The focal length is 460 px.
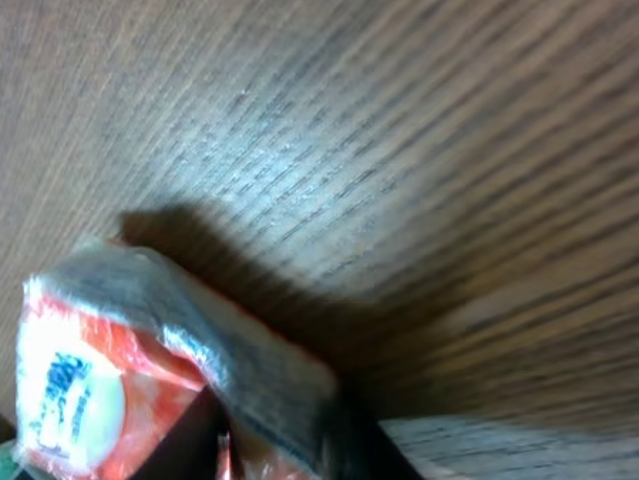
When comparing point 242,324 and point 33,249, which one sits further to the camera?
point 33,249

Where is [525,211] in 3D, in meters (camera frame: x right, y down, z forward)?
(0.028, -0.004, 0.066)

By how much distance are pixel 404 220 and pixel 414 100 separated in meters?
0.02

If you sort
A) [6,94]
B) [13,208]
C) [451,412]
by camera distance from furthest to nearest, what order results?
[13,208]
[6,94]
[451,412]

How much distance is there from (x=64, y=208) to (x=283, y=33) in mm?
80

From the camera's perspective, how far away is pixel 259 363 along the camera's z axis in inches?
3.22

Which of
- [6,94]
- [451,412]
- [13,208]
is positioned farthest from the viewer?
[13,208]

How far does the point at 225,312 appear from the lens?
0.292 feet

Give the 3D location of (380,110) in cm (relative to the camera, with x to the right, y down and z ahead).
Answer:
(0.9, -1.9, 6.8)

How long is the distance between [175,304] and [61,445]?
1.65 inches

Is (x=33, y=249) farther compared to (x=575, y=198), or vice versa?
(x=33, y=249)

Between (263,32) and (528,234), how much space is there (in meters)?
0.05

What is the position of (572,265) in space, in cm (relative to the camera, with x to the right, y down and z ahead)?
(3.4, 0.3, 6.6)

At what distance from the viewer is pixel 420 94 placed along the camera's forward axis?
0.07 m

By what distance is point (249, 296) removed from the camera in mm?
97

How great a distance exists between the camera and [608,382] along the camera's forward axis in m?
0.07

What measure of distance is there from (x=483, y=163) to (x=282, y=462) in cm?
5.5

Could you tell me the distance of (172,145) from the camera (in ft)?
0.29

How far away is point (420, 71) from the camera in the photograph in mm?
64

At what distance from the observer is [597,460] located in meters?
0.08

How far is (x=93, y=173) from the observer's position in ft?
0.34
